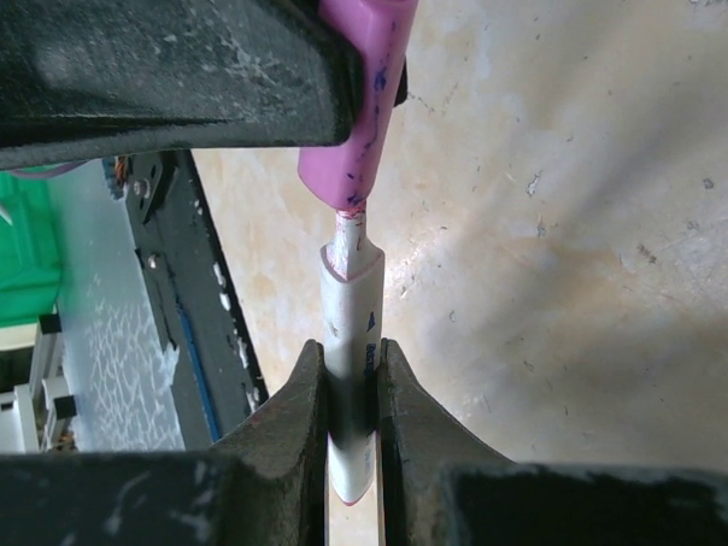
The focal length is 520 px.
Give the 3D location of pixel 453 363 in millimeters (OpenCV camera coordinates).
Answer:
(27, 27, 158)

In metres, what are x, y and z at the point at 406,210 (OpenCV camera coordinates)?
(0.014, -0.020, 0.169)

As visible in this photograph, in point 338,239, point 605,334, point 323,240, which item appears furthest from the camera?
point 323,240

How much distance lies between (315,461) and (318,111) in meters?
0.045

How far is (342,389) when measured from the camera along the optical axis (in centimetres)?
10.4

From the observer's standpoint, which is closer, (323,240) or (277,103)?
(277,103)

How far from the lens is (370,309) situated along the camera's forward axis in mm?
101

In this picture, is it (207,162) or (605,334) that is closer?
(605,334)

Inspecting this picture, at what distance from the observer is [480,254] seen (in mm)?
146

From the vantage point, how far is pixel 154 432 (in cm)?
40.1

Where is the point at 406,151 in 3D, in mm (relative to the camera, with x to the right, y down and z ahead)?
(14, -39, 167)

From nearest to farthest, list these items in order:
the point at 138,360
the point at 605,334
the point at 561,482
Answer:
the point at 561,482
the point at 605,334
the point at 138,360

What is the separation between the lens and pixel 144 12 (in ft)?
0.216

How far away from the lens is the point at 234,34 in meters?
0.063

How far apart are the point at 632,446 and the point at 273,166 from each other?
0.179 meters

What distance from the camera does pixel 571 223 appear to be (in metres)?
0.123

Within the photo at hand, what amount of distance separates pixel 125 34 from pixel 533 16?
99 millimetres

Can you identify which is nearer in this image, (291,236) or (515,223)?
(515,223)

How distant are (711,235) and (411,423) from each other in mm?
70

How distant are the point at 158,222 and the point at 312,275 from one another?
0.188 metres

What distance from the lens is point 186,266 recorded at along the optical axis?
0.327 metres

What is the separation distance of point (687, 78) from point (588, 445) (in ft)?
0.275

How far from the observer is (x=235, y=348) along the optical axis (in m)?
0.281
